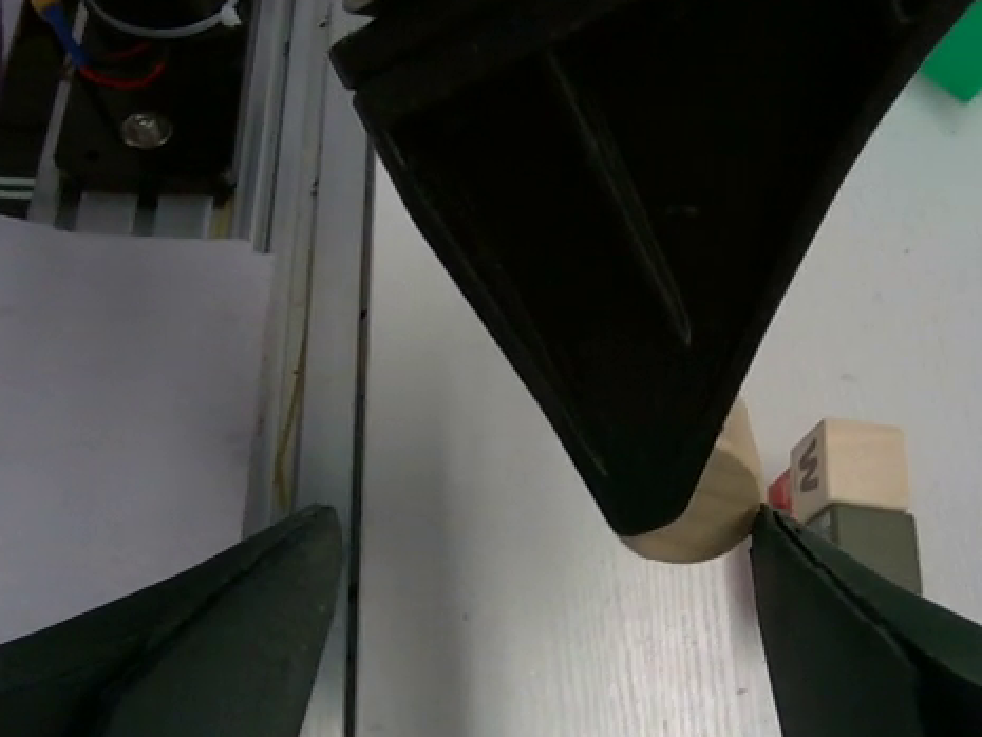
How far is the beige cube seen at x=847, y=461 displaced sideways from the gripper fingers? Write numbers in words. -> right: nine centimetres
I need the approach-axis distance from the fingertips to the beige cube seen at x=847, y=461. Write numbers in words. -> nine centimetres
